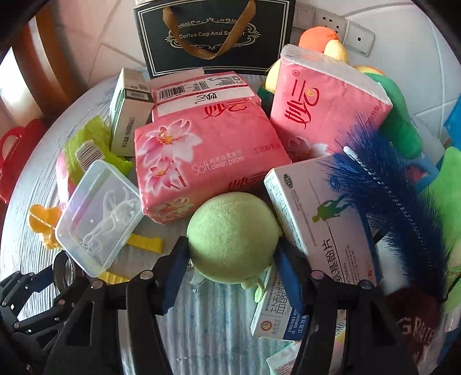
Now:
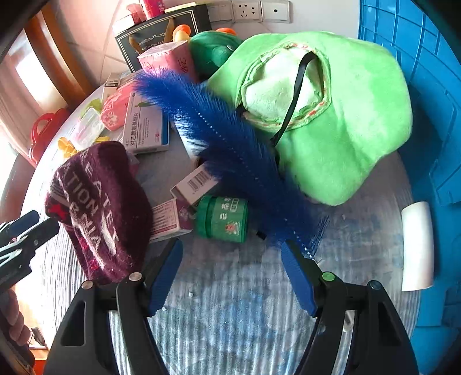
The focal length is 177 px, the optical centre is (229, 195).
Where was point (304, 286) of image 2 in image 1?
on the gripper
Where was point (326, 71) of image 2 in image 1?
out of view
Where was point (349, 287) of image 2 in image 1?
on the gripper
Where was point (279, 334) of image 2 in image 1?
out of view
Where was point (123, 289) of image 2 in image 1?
on the gripper
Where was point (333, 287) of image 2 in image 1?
on the gripper
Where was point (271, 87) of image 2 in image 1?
out of view
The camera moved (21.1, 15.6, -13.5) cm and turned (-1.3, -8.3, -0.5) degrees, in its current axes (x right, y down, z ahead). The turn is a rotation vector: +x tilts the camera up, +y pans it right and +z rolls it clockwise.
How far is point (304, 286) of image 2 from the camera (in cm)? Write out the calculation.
In image 1: it moves with the camera, so can't triangulate
Estimated depth ≈ 6.8 cm
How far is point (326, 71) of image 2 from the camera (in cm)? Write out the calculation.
In image 1: out of view, so can't triangulate
Estimated depth ≈ 9.4 cm
